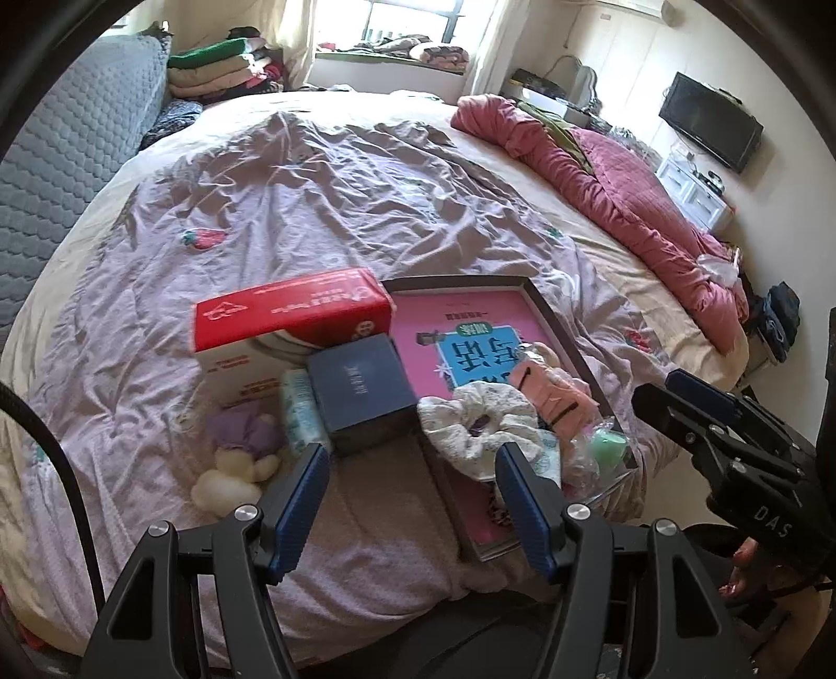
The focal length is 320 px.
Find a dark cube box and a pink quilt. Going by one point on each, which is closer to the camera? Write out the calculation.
Dark cube box: at (364, 395), depth ≈ 24.7 cm
Pink quilt: at (622, 199), depth ≈ 69.1 cm
Comparison: 24.7 < 69.1
Answer: dark cube box
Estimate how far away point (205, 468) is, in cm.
23.0
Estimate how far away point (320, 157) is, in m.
0.551
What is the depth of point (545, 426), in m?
0.281
